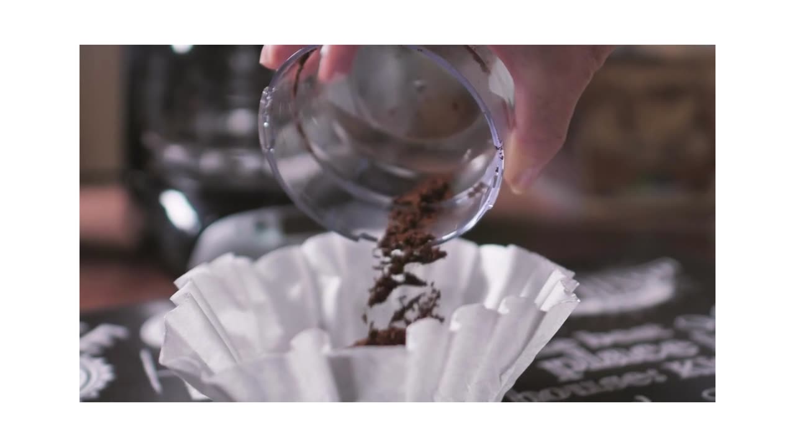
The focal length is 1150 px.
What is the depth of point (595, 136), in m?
0.983
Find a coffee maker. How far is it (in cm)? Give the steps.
Position in the image: (204, 153)
Edge pixels: (172, 45), (230, 251)
Size in pixels = √((230 − 172)² + (251 − 45)²) = 214 px
Physical size ≈ 12.3 cm
Depth = focal length × physical size ÷ size in pixels = 1150 × 12.3 ÷ 214 = 66.1 cm
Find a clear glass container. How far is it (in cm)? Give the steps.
Position in the image: (388, 133)
Edge pixels: (261, 143), (510, 124)
Size in pixels = √((510 − 261)² + (143 − 124)²) = 250 px
Physical size ≈ 9.6 cm
Depth = focal length × physical size ÷ size in pixels = 1150 × 9.6 ÷ 250 = 44.2 cm
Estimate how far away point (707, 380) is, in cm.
44.5
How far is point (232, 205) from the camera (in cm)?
65.5
